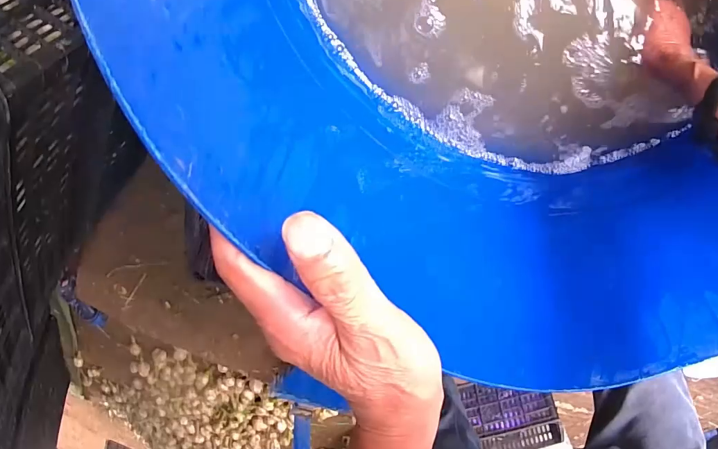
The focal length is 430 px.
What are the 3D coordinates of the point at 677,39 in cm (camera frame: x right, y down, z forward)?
(31.5, -19.8, 31.9)

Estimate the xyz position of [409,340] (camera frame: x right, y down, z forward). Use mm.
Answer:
(21, 50, 180)

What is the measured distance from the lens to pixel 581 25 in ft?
1.100

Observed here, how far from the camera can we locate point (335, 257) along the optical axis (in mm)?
166

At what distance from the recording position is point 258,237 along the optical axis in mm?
189

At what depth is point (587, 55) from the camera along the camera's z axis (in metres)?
0.353

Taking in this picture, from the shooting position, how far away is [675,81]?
0.317 meters

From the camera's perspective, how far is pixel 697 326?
0.923 feet

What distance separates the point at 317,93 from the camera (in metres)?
0.329

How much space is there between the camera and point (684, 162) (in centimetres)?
38.9

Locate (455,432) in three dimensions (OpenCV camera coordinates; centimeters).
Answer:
(13.9, 33.7, 61.9)

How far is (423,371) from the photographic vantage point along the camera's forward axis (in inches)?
7.27
